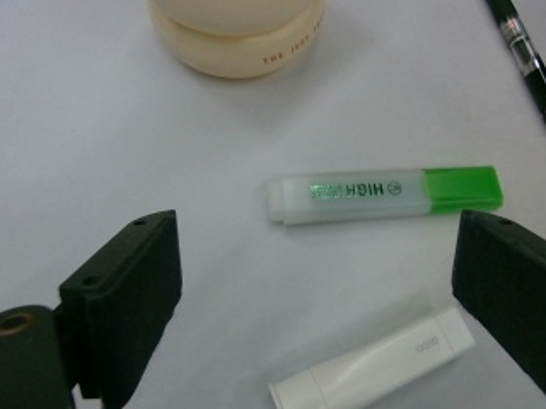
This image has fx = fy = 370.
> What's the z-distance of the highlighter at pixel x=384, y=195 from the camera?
0.185 meters.
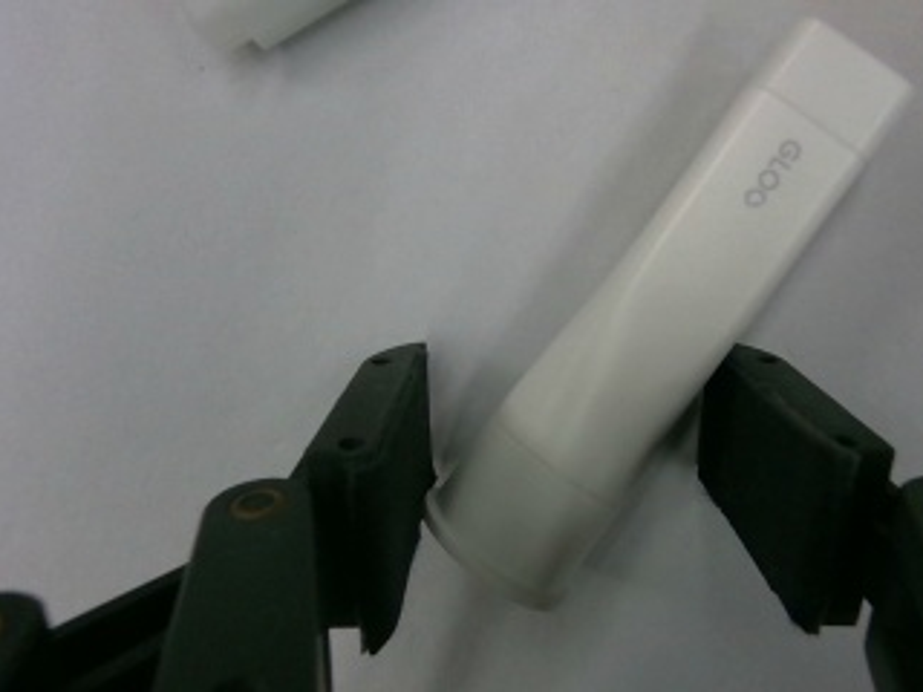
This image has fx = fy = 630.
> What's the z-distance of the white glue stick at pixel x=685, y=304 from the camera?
0.078 meters.
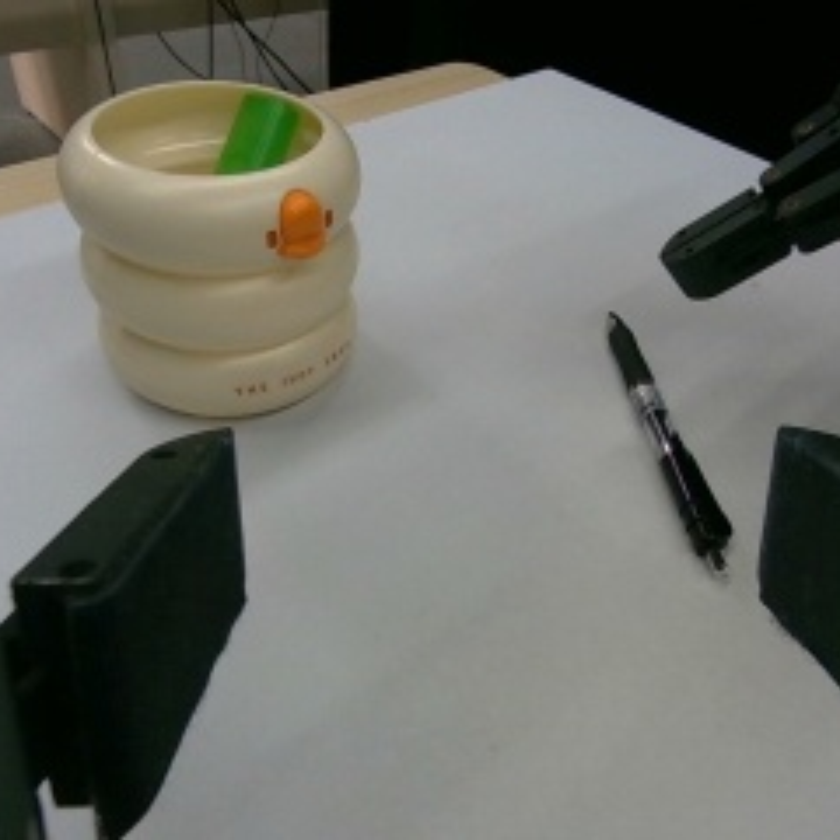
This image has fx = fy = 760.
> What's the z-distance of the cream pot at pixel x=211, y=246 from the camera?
0.238 meters.
